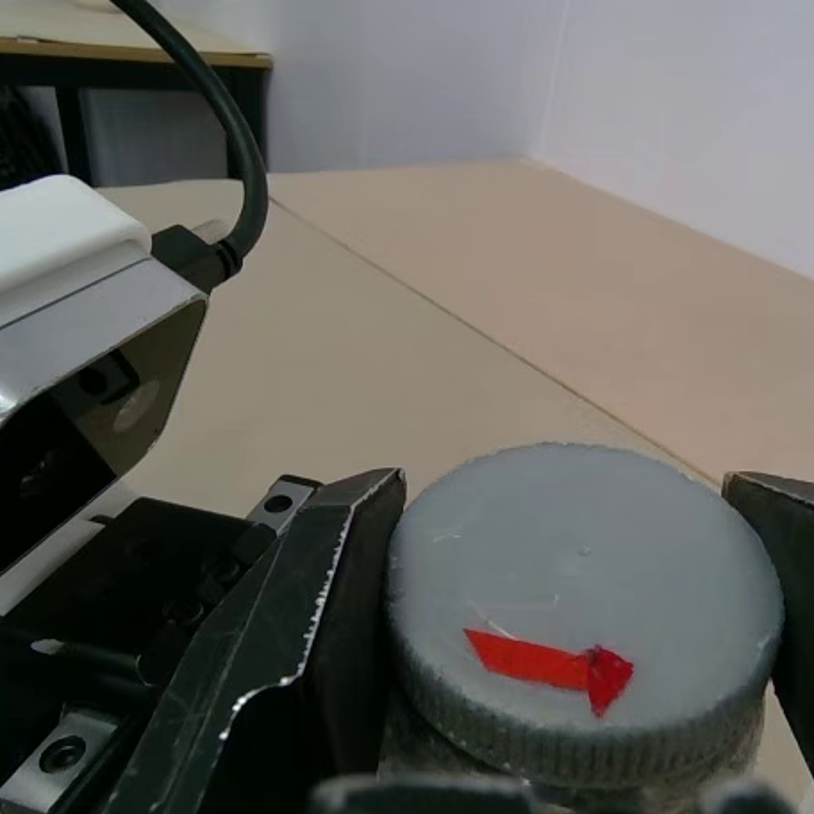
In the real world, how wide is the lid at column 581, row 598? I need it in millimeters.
about 43 millimeters

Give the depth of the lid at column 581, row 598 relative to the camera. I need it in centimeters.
about 7.6 centimeters

